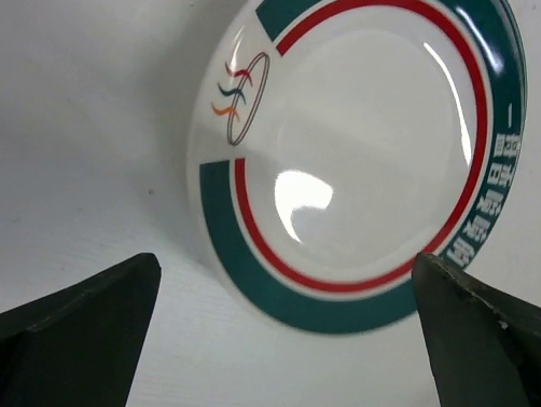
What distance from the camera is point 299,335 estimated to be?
0.854 ft

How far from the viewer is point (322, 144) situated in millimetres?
218

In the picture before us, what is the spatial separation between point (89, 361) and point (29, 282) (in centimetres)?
10.9

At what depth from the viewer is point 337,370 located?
28.2 centimetres

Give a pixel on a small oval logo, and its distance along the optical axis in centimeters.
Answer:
(240, 98), 18.2 centimeters

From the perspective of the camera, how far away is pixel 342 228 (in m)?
0.237

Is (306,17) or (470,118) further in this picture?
(470,118)

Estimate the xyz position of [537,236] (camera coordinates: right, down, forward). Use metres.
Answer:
(0.213, 0.026, 0.319)

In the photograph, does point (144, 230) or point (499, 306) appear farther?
point (144, 230)

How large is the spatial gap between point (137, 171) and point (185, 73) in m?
0.048

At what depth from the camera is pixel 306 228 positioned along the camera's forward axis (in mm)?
228

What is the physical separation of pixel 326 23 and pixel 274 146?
61 millimetres

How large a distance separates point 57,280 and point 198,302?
6.8 cm

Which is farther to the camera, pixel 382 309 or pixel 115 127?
pixel 382 309

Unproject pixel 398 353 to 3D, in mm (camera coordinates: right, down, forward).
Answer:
(94, 110, 300)

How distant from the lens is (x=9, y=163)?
0.176 meters

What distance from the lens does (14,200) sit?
180 mm

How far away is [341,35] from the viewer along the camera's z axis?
0.200m
